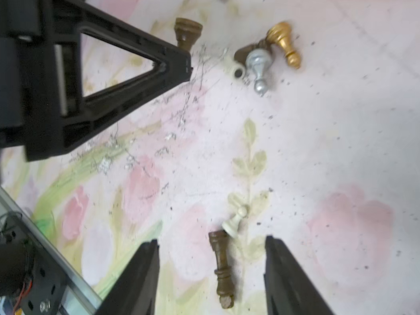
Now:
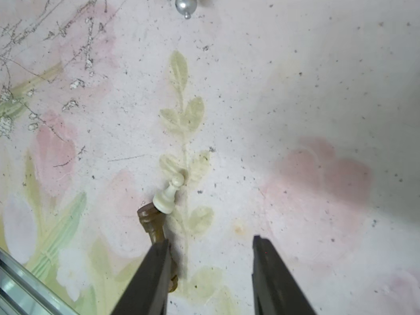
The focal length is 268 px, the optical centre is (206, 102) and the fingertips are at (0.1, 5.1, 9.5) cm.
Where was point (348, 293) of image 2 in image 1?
out of view
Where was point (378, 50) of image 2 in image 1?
[392, 126]
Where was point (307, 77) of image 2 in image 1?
[343, 141]
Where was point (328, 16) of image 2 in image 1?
[356, 102]
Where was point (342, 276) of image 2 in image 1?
[375, 301]
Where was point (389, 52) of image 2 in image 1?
[399, 127]
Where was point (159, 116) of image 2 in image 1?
[231, 163]
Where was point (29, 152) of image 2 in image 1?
[120, 186]
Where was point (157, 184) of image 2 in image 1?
[224, 216]
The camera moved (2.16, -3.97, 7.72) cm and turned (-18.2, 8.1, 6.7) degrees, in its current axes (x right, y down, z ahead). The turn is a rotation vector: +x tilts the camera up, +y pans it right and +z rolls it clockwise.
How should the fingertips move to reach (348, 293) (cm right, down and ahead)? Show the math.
In image 1: out of view, so can't triangulate
Depth by eye ~ 14.2 cm
Right of the camera ~ 7.5 cm
Down from the camera ~ 9.5 cm
From the fingertips = (right, down, depth) - fingertips = (7.5, 9.5, 14.2) - (0.1, 5.1, 9.5) = (7.4, 4.4, 4.7) cm
Would the fingertips close on that exact spot? no
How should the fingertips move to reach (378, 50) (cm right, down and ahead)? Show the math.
In image 1: (392, 126)
Lens distortion: small
Corrected for the turn = (392, 126) rotated by (18.2, -8.1, -6.7) degrees = (342, 22)
Disparity in x = 342 - 378 = -36 px
Pixels from centre = 342 - 206 = 136 px
Depth = (focal length * move right - pixels from centre * move ahead) / disparity = (268 * 2.16 - 136 * 7.72) / (-36) = (578.88 - 1049.92) / (-36) = -471.04 / (-36) = 13.1 cm
Right of the camera = (x - centre x) * depth / focal length = (378 - 206) * 13.1 / 268 = 8.4 cm
Down from the camera = (y - centre y) * depth / focal length = (50 - 102) * 13.1 / 268 = -2.5 cm
From the fingertips = (right, down, depth) - fingertips = (8.4, -2.5, 13.1) - (0.1, 5.1, 9.5) = (8.3, -7.6, 3.6) cm
Would the fingertips close on that exact spot? no
